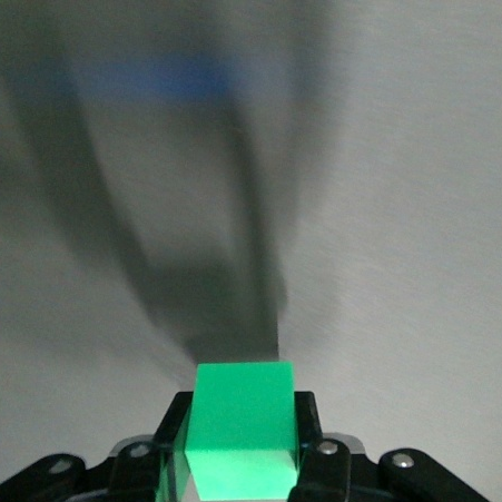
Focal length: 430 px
**In the real world, how wide is the green cube seen at (240, 433)? (Unit: millimeters) A rough figure will do.**
Approx. 35 mm.

**Depth estimate for the green cube seen at (240, 433), please. (Unit: millimeters) A rough figure will do.**
Approx. 135 mm.

